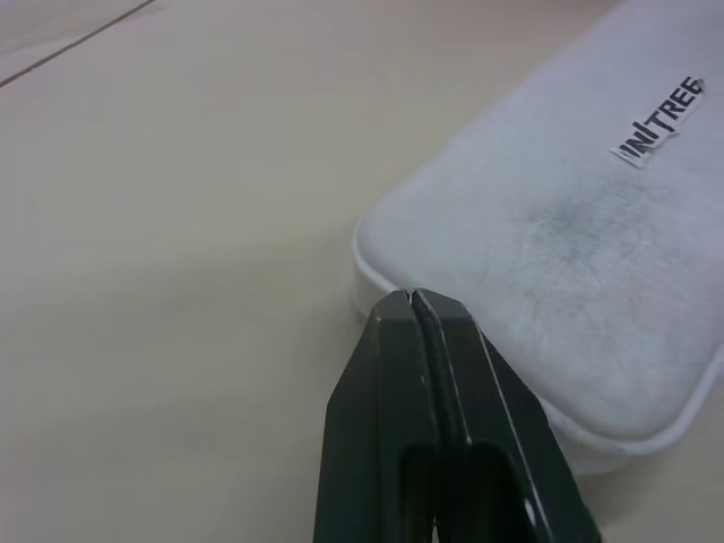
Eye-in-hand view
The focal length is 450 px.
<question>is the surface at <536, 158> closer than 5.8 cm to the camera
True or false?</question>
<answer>False.</answer>
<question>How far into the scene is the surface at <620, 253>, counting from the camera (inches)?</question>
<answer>4.0 in.</answer>
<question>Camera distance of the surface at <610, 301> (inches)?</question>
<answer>3.7 in.</answer>
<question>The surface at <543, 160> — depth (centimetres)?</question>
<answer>11.9 cm.</answer>
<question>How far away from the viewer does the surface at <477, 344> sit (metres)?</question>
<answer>0.069 m.</answer>
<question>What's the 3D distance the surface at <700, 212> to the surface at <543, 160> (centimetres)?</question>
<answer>3.9 cm.</answer>
